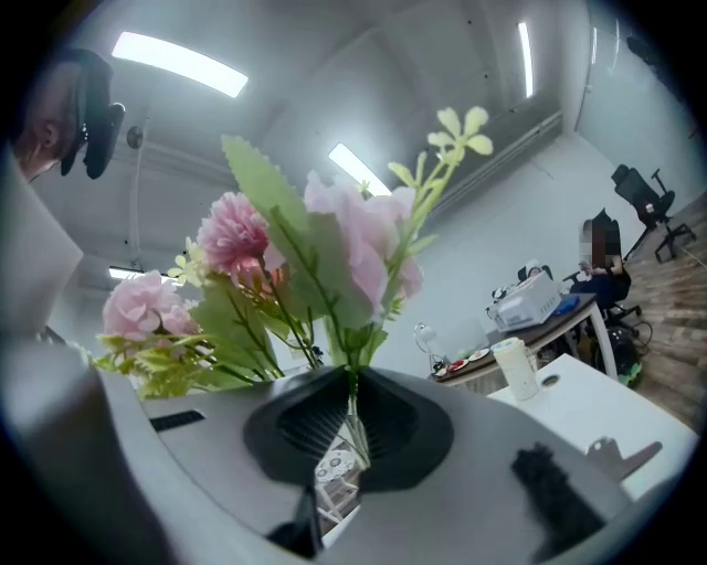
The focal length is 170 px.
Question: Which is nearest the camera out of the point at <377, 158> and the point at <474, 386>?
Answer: the point at <474, 386>

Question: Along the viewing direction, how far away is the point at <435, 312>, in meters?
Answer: 2.89 meters

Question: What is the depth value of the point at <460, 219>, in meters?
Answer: 2.78 meters

